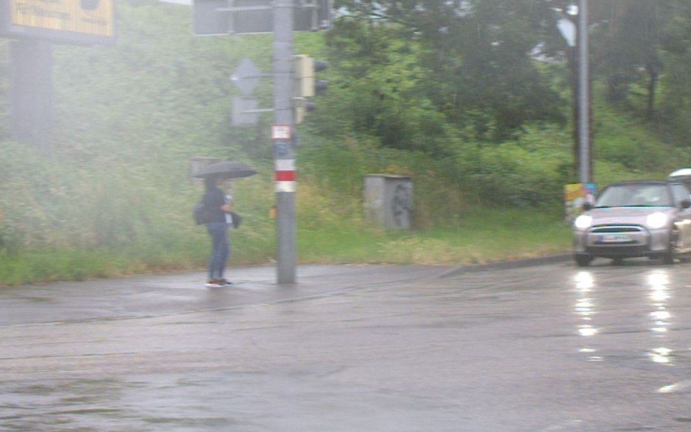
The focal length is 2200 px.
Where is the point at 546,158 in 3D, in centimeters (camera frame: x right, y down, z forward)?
(533, -153, 5860)

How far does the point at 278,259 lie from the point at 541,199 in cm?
1750

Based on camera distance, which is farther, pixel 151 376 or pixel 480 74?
pixel 480 74

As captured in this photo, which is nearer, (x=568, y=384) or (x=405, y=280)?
(x=568, y=384)

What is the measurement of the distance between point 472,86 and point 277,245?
48.3ft

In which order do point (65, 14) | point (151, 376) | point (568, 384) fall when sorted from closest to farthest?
point (568, 384) → point (151, 376) → point (65, 14)

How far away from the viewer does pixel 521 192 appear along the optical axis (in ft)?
168

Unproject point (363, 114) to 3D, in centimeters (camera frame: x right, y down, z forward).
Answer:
(46, -252, 5489)

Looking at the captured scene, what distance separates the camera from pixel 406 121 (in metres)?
54.4

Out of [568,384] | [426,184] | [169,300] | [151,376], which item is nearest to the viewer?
[568,384]

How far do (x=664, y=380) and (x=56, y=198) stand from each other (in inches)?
775

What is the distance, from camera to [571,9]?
1928 inches

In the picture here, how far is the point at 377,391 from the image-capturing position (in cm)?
1325

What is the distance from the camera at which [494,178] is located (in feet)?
167

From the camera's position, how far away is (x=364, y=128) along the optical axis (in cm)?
5367

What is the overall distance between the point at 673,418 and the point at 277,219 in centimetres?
2507

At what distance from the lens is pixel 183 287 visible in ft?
95.8

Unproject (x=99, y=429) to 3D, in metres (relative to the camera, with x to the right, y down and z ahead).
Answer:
(-1.28, 1.11, 11.49)

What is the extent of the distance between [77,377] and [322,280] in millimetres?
15480

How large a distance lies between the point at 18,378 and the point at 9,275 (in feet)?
46.7

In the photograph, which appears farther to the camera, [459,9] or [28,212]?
[459,9]

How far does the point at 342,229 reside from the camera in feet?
129

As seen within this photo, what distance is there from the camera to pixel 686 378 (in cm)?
1374
